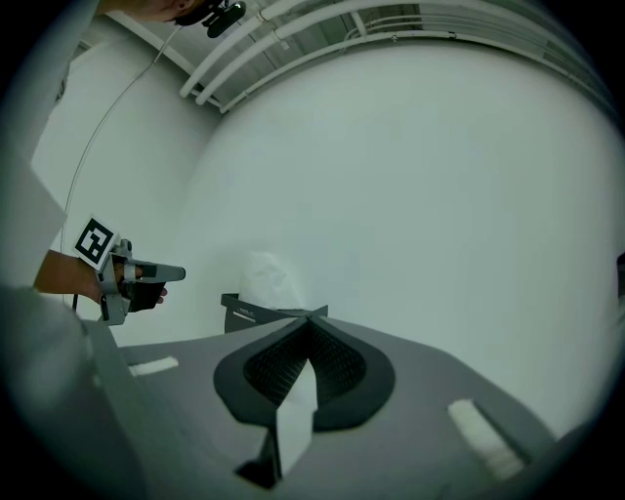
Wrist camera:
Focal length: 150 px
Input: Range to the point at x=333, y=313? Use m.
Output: 0.293
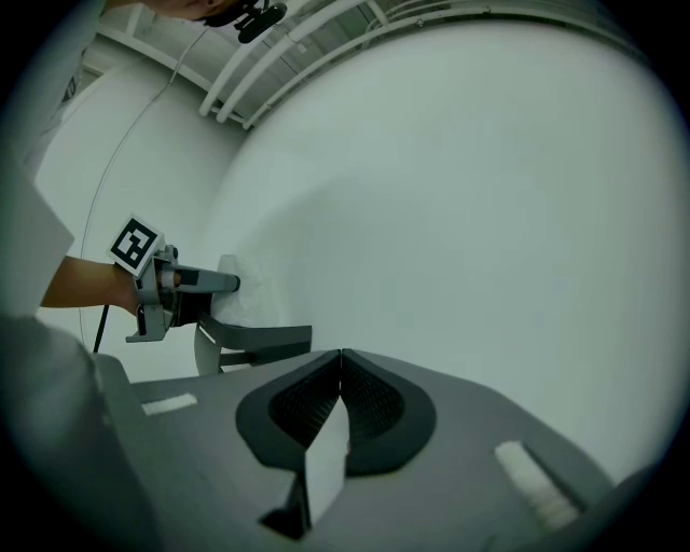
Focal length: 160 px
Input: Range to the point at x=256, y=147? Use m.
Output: 0.742
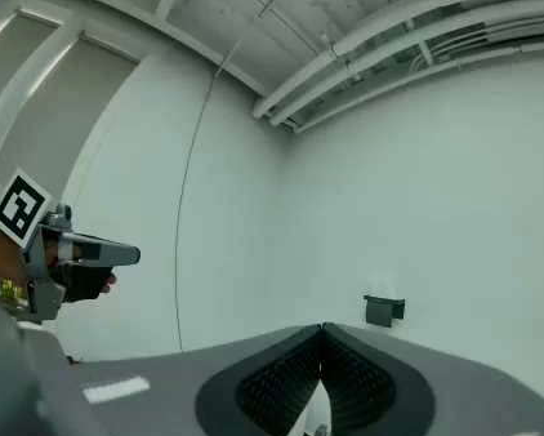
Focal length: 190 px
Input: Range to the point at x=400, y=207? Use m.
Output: 1.013
